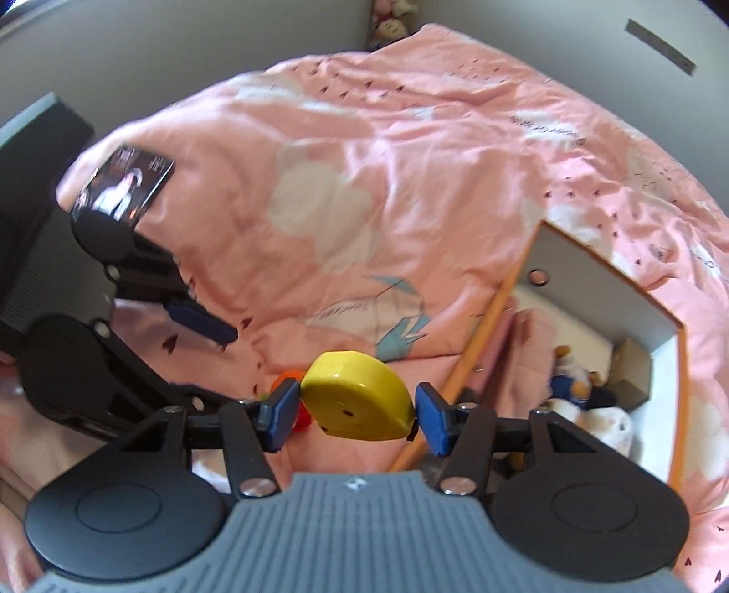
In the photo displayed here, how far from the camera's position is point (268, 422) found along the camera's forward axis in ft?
0.314

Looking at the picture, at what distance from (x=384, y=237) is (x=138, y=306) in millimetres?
248

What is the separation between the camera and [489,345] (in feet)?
0.815

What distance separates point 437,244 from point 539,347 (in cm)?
16.9

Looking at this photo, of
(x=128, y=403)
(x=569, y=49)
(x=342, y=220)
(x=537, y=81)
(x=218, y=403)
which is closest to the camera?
(x=128, y=403)

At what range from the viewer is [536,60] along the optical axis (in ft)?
4.347

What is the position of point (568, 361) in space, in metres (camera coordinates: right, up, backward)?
(0.182, -0.047, -0.253)

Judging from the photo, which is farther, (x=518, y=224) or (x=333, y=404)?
(x=518, y=224)

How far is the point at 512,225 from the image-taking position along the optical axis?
0.399 m

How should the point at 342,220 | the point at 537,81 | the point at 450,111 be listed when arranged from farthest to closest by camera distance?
the point at 537,81 > the point at 450,111 > the point at 342,220

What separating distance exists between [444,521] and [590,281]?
13.71 inches

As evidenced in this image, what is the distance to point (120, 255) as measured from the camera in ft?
0.520

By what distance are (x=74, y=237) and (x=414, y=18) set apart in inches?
89.25

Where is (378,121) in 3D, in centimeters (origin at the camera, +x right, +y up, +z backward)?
(3.4, 31.2, -51.5)

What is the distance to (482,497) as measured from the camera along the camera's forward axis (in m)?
0.051

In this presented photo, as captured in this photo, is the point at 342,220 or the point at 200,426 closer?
the point at 200,426

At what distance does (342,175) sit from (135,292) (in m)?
0.263

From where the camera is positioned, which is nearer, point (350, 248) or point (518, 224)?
point (350, 248)

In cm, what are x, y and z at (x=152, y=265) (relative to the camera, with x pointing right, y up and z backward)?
(-12.7, 2.5, -18.3)

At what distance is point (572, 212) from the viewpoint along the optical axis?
0.421m

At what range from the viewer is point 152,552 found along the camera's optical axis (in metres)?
0.033

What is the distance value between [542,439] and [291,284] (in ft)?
0.904

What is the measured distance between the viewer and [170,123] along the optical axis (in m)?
0.272
